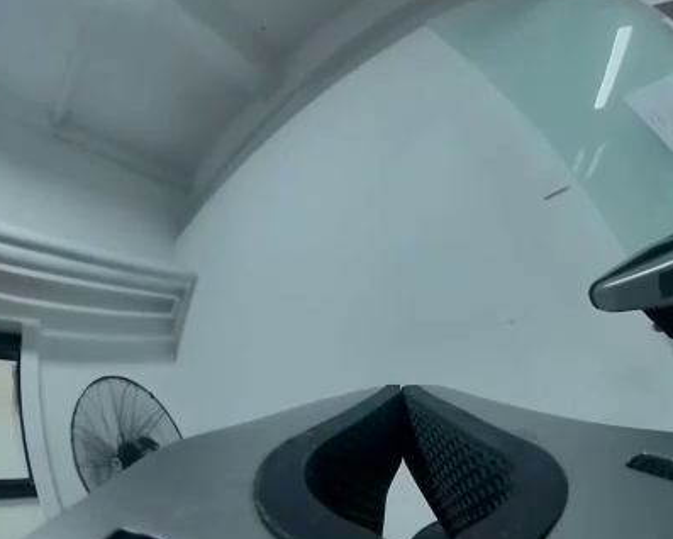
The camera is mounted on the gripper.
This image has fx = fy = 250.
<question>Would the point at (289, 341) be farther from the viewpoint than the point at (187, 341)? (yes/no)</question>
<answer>no</answer>
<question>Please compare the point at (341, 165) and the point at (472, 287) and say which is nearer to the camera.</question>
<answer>the point at (472, 287)</answer>
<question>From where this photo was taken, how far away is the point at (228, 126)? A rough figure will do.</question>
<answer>2093 millimeters</answer>
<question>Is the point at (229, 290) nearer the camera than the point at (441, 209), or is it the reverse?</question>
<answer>the point at (441, 209)</answer>
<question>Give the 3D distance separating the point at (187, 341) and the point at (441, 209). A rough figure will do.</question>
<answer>1757 millimeters</answer>
